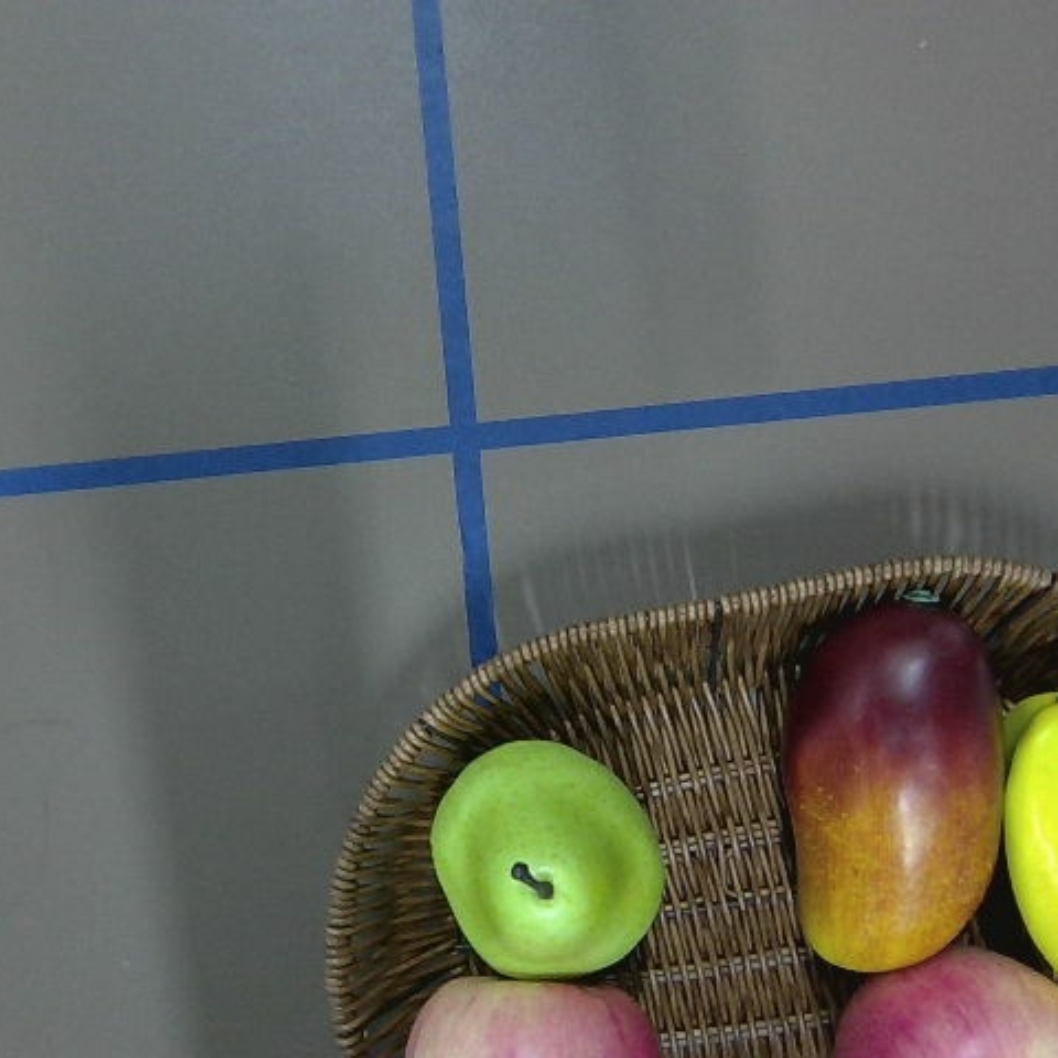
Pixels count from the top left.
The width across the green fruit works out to 6.8 cm.
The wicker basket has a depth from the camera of 35.7 cm.
